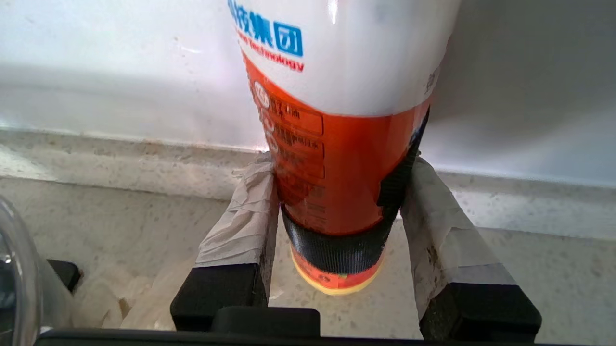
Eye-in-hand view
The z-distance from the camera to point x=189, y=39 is 13 centimeters.
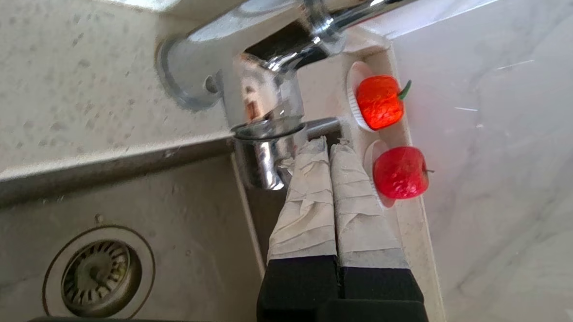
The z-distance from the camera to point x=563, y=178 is 42 centimeters.
